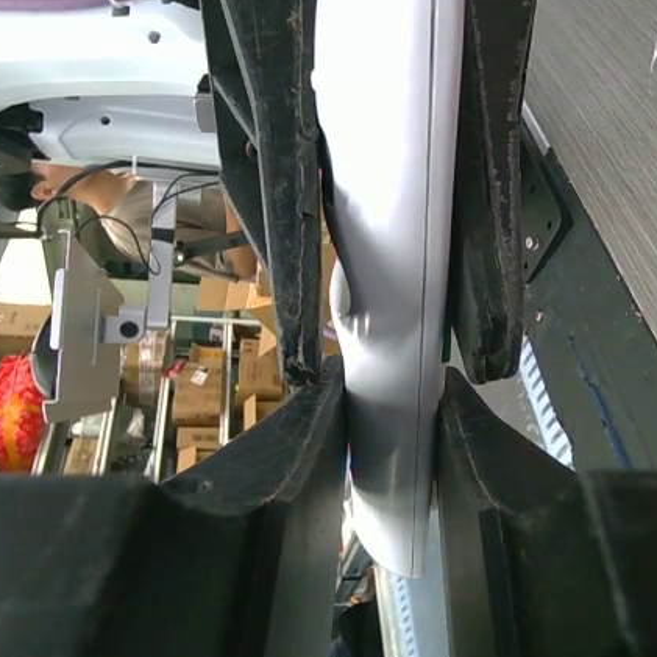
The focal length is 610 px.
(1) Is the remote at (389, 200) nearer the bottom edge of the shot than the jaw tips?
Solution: no
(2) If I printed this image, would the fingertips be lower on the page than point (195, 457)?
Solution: no
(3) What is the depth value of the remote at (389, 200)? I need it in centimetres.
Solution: 8.8 centimeters
